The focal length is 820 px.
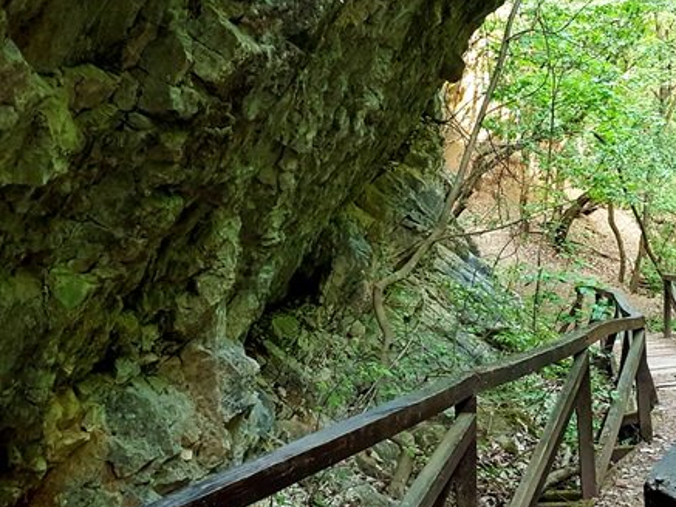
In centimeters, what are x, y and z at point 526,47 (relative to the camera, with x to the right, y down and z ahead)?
(248, -269, 1058)

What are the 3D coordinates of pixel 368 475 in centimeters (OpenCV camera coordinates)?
(26, 180, 664)

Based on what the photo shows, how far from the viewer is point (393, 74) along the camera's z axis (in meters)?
7.35

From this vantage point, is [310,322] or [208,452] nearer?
[208,452]

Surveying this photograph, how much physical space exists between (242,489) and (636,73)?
14173mm

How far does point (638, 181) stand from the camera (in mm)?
15793

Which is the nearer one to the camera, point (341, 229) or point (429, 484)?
point (429, 484)

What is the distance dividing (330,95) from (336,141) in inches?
24.4

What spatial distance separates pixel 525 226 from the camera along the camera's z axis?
1277 centimetres

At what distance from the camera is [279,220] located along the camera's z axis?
6036 millimetres

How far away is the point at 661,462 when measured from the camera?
7.10 feet

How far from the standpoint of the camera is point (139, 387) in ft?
15.6

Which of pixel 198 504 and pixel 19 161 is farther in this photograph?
pixel 19 161

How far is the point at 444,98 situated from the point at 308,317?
5.49 metres

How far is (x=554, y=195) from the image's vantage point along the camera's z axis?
15.7 m

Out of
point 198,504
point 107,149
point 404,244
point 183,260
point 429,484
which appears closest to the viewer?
point 198,504

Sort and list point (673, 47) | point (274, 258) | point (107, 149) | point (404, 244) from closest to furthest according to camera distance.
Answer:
point (107, 149) < point (274, 258) < point (404, 244) < point (673, 47)

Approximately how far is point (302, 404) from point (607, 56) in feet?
28.3

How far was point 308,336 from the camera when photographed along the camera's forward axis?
7.48 meters

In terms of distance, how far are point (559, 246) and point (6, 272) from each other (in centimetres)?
1459

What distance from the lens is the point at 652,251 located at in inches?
766

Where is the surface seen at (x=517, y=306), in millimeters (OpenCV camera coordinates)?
(2677, 793, 12021)

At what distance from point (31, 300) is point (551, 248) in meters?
15.2
